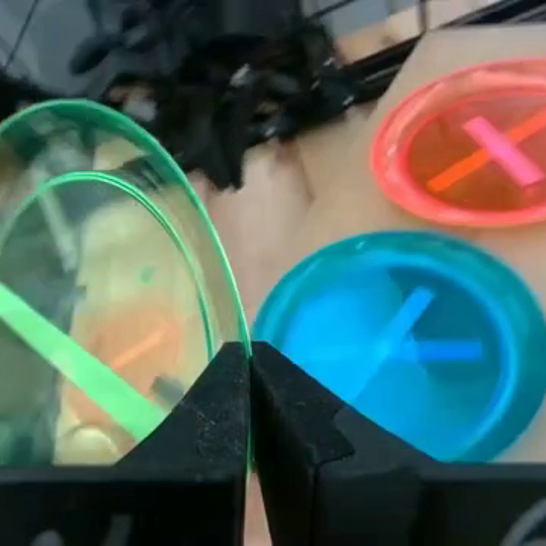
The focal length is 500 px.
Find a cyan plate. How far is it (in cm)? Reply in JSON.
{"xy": [405, 342], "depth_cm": 28.3}
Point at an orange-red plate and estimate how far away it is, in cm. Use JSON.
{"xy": [433, 134], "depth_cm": 36.9}
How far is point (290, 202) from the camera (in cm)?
59.3
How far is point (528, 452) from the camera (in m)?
0.228
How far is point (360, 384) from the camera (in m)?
0.278
